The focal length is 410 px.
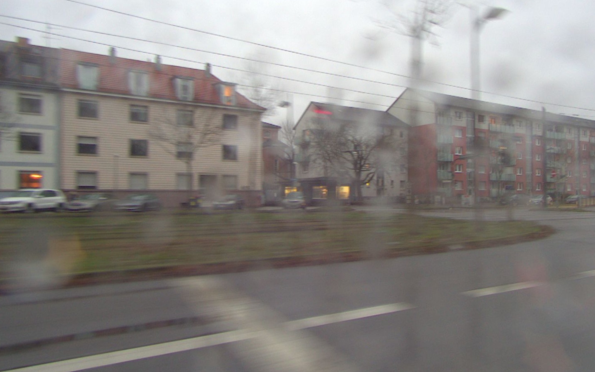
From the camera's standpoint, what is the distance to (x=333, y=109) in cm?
938

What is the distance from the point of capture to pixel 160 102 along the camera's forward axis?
126 ft

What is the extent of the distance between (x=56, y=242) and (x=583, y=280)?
9804 mm

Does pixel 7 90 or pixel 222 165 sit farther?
pixel 222 165

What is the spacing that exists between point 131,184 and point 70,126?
22.5 ft

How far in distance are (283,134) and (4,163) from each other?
51307 mm

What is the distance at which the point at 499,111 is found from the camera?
6924 centimetres

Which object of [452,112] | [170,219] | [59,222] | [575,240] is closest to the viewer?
[575,240]

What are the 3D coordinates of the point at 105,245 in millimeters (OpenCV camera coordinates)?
(-3972, 1172, 8468)

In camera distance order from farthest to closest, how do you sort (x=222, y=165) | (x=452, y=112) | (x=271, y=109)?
(x=452, y=112), (x=222, y=165), (x=271, y=109)

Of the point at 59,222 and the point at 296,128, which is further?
the point at 296,128

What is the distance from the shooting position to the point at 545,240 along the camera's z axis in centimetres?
1109

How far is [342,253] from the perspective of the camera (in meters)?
8.25

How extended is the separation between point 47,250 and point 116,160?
3144 centimetres

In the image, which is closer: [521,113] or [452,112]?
[452,112]

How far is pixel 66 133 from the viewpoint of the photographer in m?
34.7

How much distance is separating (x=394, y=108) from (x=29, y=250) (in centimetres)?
6536

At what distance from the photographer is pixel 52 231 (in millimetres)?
11334

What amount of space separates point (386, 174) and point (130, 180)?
39279 millimetres

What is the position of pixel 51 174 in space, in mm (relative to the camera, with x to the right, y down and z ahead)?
(-20563, -908, 34199)

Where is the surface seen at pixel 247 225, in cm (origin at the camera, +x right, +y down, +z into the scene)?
(-170, 127, 1385)

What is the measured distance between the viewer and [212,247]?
8.23m

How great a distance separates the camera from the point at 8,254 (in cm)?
710
